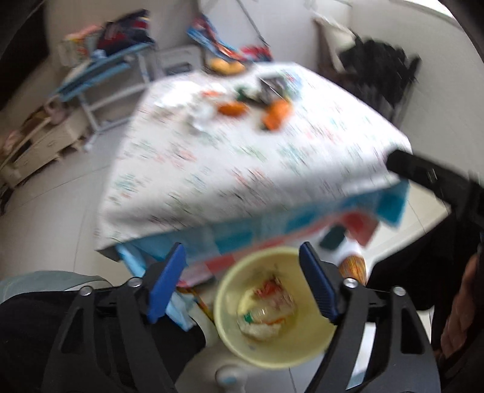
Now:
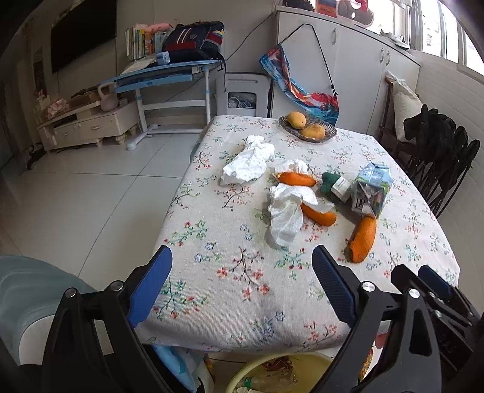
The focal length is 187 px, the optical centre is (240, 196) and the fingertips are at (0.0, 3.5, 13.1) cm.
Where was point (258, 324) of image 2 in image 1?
[190, 181]
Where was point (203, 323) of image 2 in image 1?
[148, 192]
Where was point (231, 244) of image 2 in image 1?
[165, 143]
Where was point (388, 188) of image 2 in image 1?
[287, 76]
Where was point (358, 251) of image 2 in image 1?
[272, 123]
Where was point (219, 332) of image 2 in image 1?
[161, 195]
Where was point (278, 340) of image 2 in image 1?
[211, 190]
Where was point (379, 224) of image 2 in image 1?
[296, 109]
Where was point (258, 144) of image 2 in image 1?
[181, 85]
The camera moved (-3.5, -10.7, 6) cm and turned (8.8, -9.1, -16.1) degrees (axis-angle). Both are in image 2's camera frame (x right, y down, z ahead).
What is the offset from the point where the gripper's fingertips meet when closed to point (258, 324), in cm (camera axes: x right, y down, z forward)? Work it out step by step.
In image 1: (190, 181)
Lens distortion: too large to triangulate
Depth by eye ≈ 13.3 cm
Right of the camera ≈ 1.5 cm
Down from the camera ≈ 11.0 cm
From the fingertips = (right, down, depth) − fingertips = (1.5, 11.0, 13.3) − (0.0, 3.5, 13.1) = (1.5, 7.5, 0.2) cm
Between the fingers? no
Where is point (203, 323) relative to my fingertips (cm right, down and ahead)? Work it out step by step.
In image 1: (148, 192)
Lens distortion: too large to triangulate
Depth by eye ≈ 13.1 cm
Right of the camera ≈ -3.2 cm
Down from the camera ≈ 10.9 cm
From the fingertips = (right, down, depth) − fingertips = (-3.2, 10.9, 13.1) − (0.0, 3.5, 13.1) = (-3.2, 7.4, 0.0) cm
Between the fingers? no
